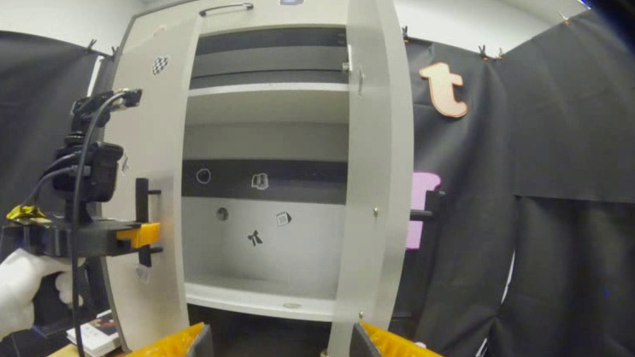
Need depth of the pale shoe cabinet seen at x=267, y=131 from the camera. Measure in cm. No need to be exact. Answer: approx. 72 centimeters
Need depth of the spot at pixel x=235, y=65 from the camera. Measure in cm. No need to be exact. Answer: approx. 65 centimeters
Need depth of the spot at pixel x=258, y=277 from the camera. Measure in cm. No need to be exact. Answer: approx. 73 centimeters
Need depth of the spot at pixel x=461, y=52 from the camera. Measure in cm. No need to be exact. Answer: approx. 99 centimeters
